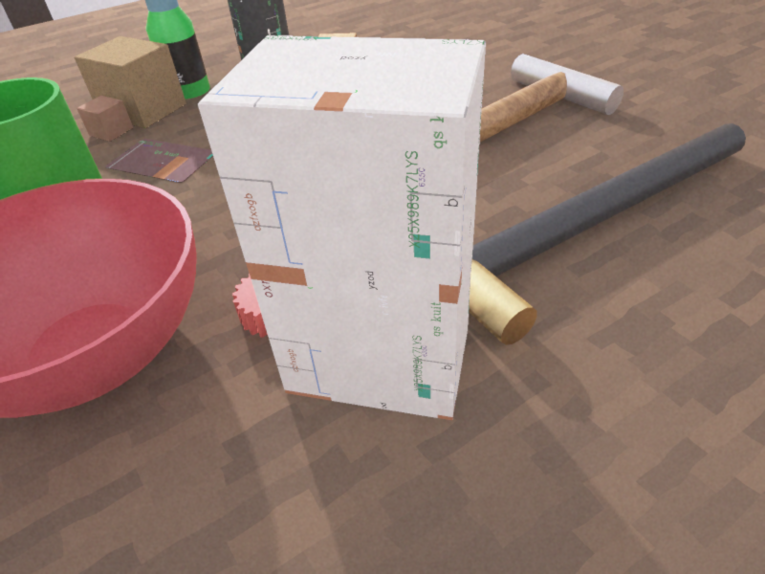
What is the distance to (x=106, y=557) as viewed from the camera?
24.9cm

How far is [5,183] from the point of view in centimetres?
34.7

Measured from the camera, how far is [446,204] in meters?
0.20

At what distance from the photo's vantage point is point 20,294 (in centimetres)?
35.5

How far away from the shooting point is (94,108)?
0.52m

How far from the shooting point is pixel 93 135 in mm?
543

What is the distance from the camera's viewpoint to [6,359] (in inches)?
13.00

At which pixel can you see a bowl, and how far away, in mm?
(87, 289), 370 mm

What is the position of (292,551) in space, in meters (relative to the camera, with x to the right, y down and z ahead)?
(-0.040, 0.117, 0.246)

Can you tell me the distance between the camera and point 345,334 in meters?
0.26

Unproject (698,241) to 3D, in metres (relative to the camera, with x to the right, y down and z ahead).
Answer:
(0.215, -0.031, 0.379)

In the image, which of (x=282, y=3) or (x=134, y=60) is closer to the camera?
(x=134, y=60)

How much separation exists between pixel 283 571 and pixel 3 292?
0.832ft

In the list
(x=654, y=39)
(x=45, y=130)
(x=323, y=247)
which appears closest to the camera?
(x=323, y=247)

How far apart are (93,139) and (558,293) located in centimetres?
46.1

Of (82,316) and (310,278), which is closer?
(310,278)

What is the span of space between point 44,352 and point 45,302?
0.134 ft

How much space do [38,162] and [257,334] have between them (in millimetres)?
174
